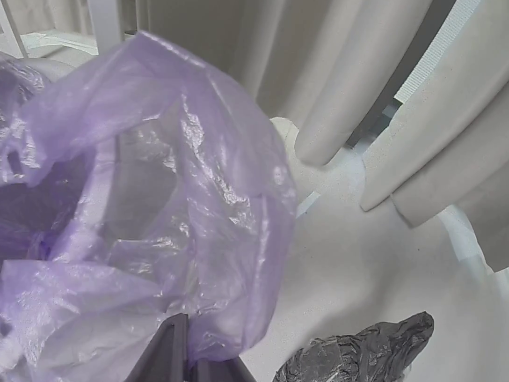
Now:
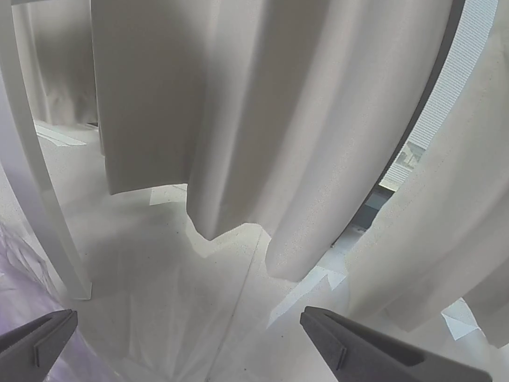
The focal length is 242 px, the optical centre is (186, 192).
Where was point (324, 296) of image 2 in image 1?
[343, 187]
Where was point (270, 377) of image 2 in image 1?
[296, 243]
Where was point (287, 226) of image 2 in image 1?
[316, 112]
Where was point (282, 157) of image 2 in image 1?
[314, 54]
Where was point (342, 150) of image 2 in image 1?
[365, 42]
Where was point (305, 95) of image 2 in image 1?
out of view
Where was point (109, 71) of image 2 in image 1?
out of view
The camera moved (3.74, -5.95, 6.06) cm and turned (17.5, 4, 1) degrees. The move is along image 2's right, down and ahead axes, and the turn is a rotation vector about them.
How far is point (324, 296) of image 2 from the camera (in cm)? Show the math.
Same point in image 1: (343, 187)
Lens distortion: too large to triangulate
Estimated depth: about 34.5 cm
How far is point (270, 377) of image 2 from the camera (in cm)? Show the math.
Same point in image 1: (296, 243)
Lens distortion: too large to triangulate
Estimated depth: about 25.4 cm
